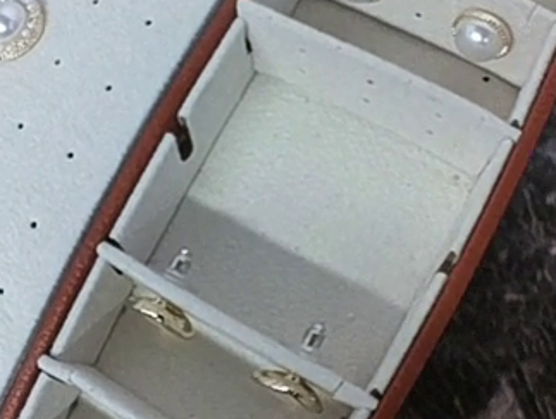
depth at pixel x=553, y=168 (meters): 0.111
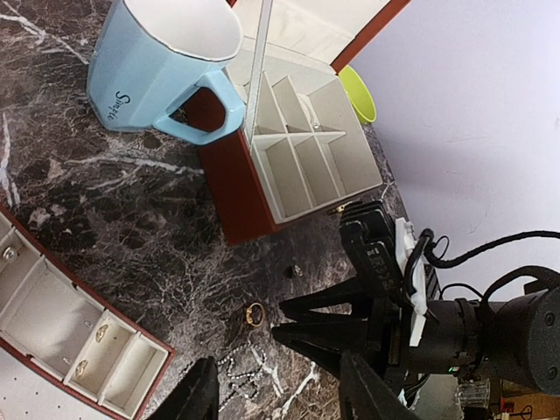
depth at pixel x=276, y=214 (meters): 0.221
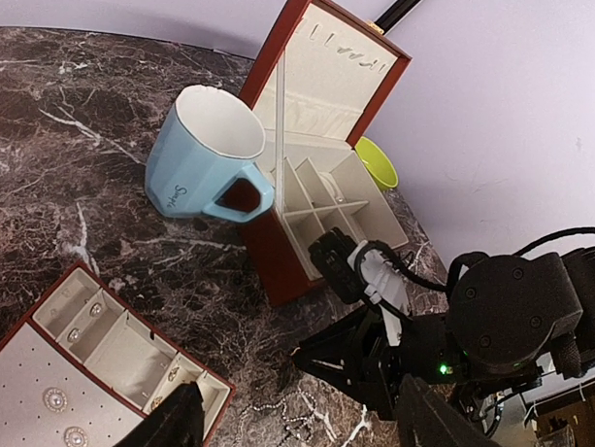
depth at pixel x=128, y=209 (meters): 0.282
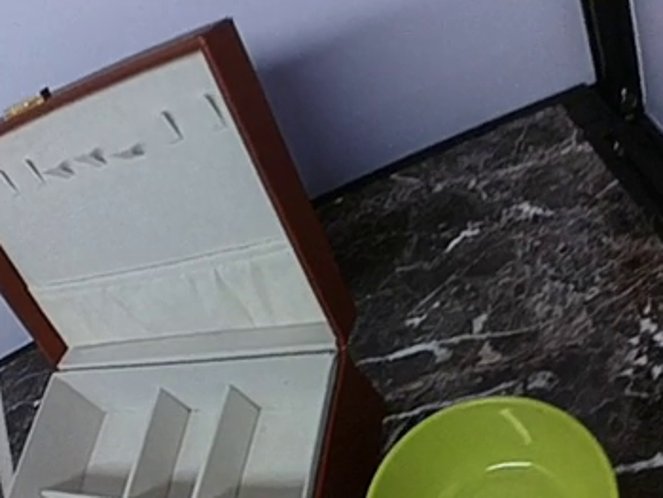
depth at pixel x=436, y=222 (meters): 0.449
